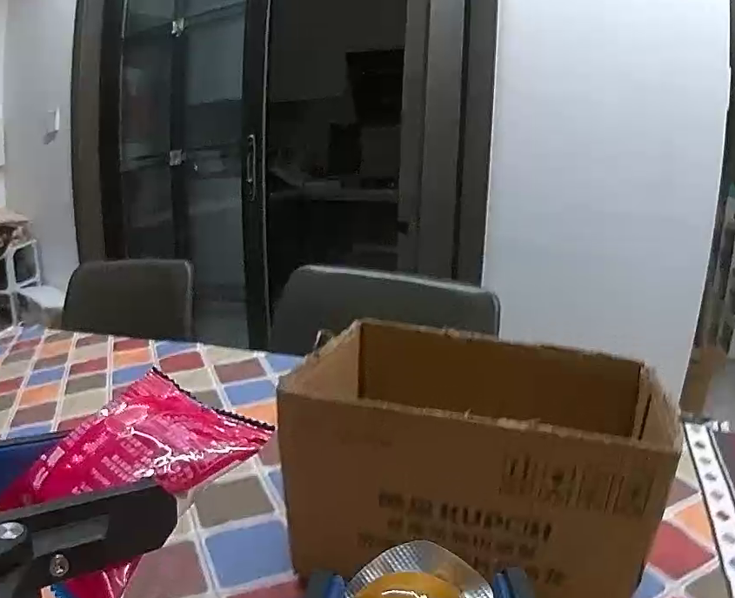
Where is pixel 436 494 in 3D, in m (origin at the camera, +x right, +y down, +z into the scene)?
(0.038, 0.107, 0.280)

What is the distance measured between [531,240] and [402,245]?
50.5 cm

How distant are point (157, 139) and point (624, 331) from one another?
5.474ft

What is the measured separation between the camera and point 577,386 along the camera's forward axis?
378mm

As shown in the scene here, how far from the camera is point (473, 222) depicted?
1.388 m

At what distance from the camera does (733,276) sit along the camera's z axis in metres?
3.046

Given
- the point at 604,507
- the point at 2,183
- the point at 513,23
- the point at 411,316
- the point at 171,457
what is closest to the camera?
the point at 171,457

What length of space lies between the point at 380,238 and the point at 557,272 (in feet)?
4.813

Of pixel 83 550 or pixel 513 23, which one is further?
pixel 513 23

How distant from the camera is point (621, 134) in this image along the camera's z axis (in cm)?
119.5

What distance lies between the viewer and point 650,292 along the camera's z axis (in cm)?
125.4

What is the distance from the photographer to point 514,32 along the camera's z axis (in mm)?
1228

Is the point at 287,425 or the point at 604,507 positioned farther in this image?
the point at 287,425

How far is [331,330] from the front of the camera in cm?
83.8

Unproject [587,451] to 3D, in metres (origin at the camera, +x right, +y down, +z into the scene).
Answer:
(0.110, 0.073, 0.244)

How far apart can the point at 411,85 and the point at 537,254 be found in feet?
2.256

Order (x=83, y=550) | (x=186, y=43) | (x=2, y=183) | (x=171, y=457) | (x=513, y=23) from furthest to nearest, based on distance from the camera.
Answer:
(x=2, y=183), (x=186, y=43), (x=513, y=23), (x=171, y=457), (x=83, y=550)

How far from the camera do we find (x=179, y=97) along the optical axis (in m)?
1.747

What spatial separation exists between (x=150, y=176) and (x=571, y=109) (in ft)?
4.727

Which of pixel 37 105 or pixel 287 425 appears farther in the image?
pixel 37 105

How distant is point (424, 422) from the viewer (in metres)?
0.272

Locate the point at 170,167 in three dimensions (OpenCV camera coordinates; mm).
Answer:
(-709, -506, 1828)

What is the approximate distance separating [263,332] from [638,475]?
166.9 cm
